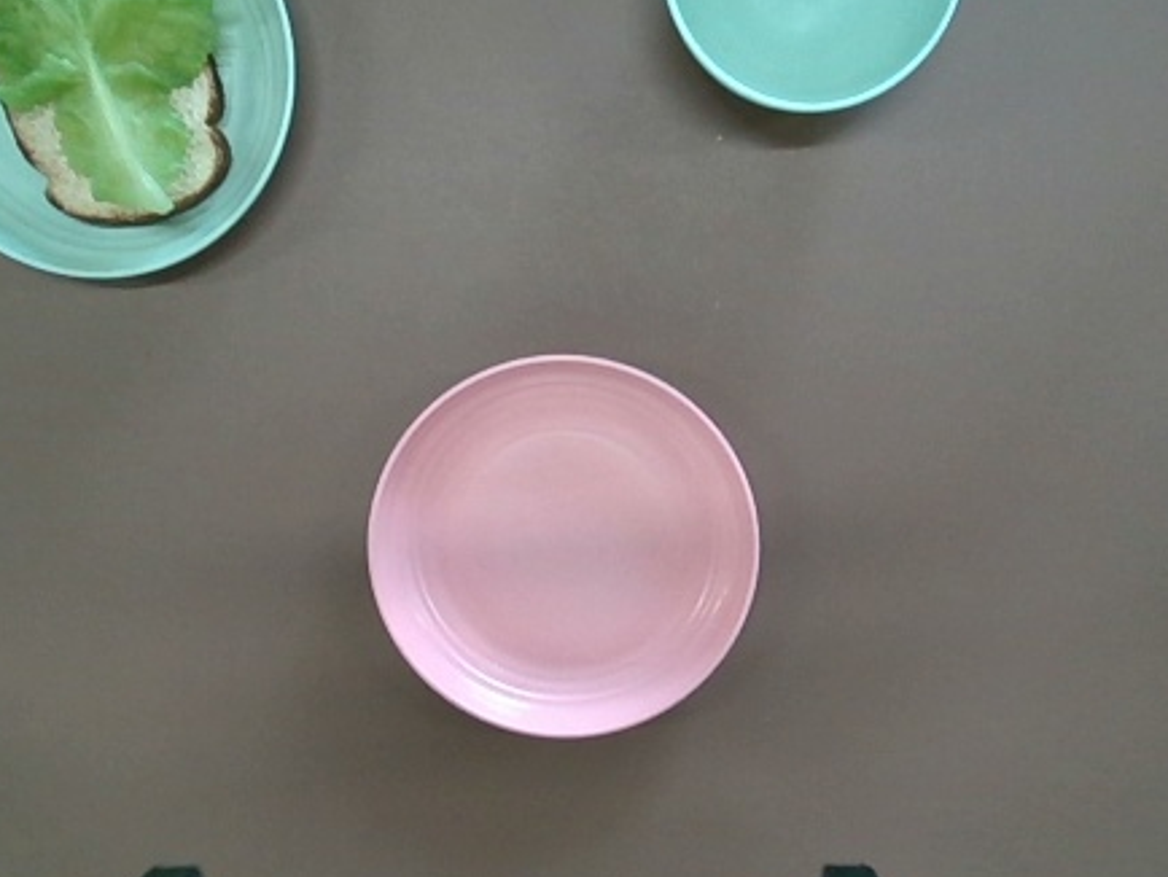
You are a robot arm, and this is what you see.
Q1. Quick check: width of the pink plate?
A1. Around 196 mm, I'd say.

